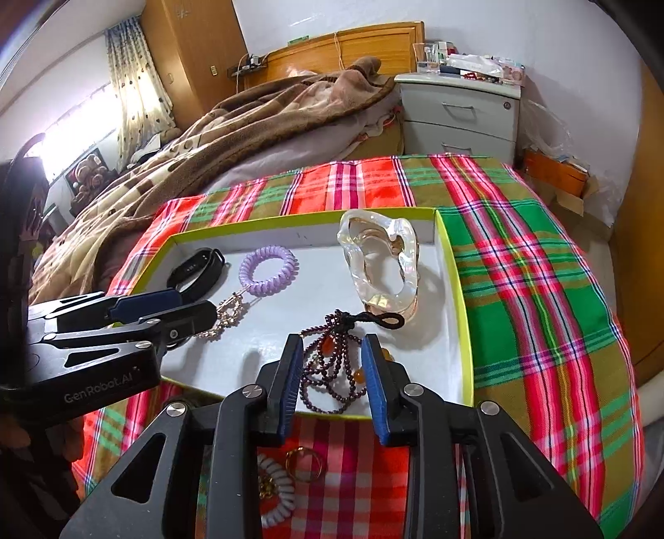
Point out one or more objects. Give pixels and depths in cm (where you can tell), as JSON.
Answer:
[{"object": "gold clip", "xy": [226, 315], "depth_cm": 18.8}, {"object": "gold ring", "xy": [305, 458]}, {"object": "purple coil hair tie", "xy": [269, 270]}, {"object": "nightstand", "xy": [461, 111], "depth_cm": 56.5}, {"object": "black band", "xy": [195, 267]}, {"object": "plaid cloth", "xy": [530, 265], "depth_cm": 16.0}]

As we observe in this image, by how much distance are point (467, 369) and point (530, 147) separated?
102.0 centimetres

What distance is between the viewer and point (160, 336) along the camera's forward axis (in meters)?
0.104

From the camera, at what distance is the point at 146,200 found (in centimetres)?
45.1

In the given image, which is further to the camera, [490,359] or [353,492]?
[490,359]

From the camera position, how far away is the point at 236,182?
496 mm

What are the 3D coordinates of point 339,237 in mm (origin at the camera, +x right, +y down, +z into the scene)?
(6, -27, 169)

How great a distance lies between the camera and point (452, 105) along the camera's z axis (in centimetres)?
56.5

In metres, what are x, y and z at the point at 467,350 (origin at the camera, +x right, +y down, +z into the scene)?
(0.067, 0.035, 0.108)

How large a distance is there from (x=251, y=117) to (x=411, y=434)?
1.101 metres

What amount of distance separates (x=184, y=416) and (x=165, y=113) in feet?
8.911

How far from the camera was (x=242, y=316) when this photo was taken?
0.187 metres

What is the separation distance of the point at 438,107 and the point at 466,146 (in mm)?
151

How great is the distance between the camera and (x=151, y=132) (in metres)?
1.681

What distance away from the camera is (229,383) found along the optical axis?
5.99 inches

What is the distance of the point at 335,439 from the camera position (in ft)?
0.400

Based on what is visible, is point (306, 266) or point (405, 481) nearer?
point (405, 481)
